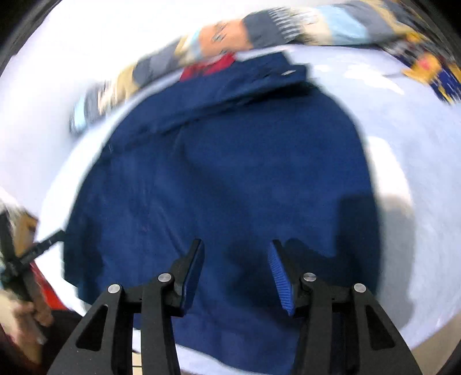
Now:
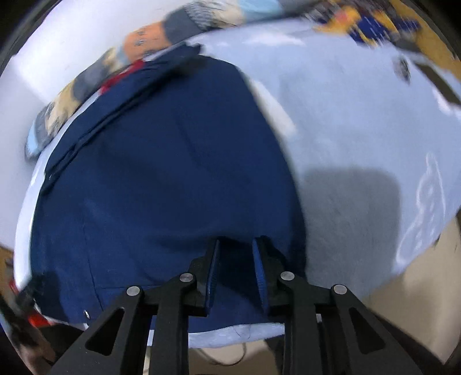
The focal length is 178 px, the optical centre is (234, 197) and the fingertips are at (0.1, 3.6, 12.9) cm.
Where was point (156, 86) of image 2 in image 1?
[258, 97]
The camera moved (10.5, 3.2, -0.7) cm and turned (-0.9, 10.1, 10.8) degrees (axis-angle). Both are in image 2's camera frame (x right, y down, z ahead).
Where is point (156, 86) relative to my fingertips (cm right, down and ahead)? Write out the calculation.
Match in image 1: (258, 97)
Lens distortion: too large to triangulate
Depth by eye ≈ 22.4 cm
Right of the camera ≈ -12.4 cm
Down from the camera ≈ -17.7 cm
Offset = (right, down, depth) - fingertips = (-12.4, -17.7, 22.4) - (0.1, 3.6, 12.9) = (-12.5, -21.3, 9.5) cm
If I closed now, would that point be between the fingertips? no
